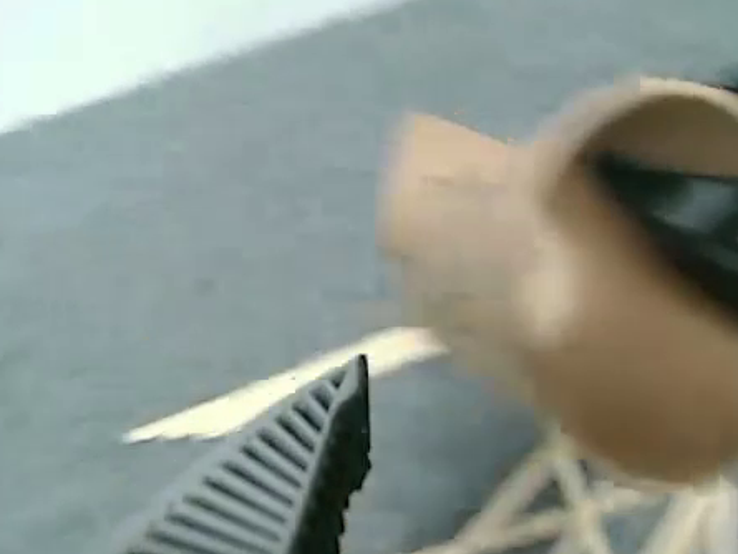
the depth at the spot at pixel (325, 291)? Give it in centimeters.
Around 34 centimeters.

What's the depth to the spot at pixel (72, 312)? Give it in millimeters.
Looks like 355 millimeters.

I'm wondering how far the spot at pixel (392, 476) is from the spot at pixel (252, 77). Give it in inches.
Approximately 10 inches.

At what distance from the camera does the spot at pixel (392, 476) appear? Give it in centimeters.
About 29 centimeters from the camera.

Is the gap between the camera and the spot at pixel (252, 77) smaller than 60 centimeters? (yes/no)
Yes

